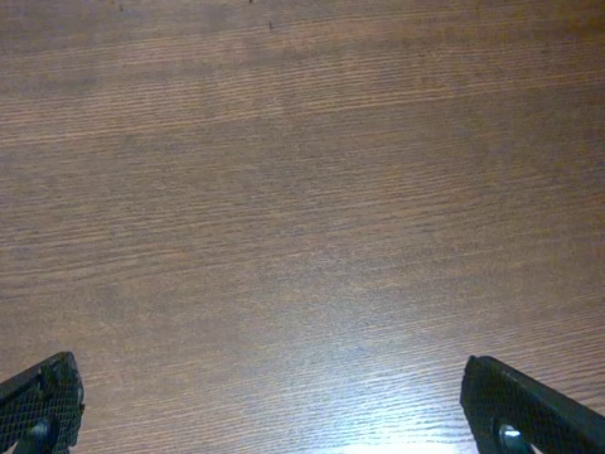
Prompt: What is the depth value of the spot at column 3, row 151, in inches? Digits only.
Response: 10.5

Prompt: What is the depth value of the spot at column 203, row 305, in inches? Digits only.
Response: 11.4

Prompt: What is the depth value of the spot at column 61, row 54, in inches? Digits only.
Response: 11.0

